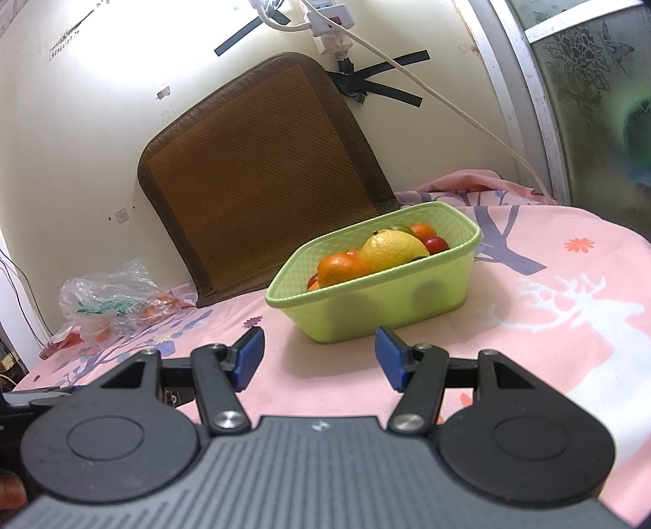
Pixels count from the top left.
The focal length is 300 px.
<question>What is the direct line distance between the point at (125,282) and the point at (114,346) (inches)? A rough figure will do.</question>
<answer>~5 in</answer>
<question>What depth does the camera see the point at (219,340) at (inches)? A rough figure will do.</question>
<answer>Roughly 13 in from the viewpoint.</answer>
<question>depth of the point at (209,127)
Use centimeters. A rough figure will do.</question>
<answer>Depth: 46 cm.</answer>
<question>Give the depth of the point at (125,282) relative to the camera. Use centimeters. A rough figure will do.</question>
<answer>Its depth is about 52 cm.</answer>
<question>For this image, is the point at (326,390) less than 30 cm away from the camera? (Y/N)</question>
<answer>Y</answer>
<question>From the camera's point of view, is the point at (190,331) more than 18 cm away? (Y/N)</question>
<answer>Y</answer>
